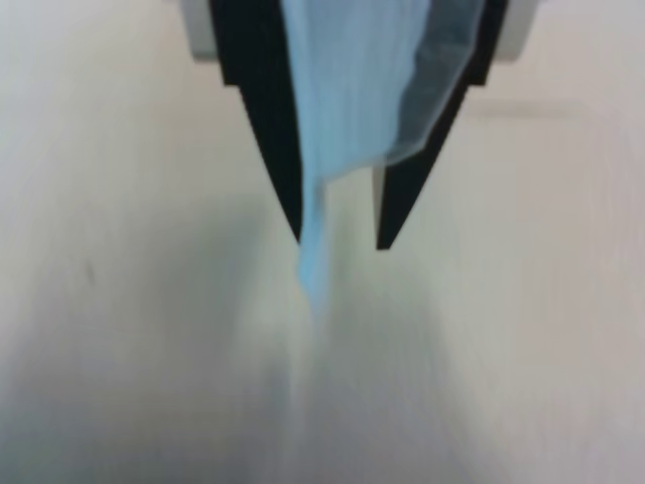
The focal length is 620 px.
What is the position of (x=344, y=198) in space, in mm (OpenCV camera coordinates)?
(5, -11, 164)

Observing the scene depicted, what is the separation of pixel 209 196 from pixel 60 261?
0.126 ft

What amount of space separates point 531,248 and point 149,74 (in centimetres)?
12.0

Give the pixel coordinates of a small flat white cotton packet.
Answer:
[348,112]

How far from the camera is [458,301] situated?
151mm

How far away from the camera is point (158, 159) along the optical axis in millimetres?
166

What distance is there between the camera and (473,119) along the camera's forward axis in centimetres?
18.7

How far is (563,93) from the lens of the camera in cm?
19.8

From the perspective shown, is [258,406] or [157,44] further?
[157,44]

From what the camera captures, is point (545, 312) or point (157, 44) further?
point (157, 44)

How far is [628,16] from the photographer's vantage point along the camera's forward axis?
233 millimetres

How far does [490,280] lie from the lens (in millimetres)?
155

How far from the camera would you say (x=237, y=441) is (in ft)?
0.41

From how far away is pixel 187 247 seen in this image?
0.15m

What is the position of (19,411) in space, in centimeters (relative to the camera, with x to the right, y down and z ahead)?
(-6.0, 3.4, 12.4)

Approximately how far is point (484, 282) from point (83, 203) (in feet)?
0.33

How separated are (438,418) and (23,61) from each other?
15.4 centimetres

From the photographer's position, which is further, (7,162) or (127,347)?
(7,162)
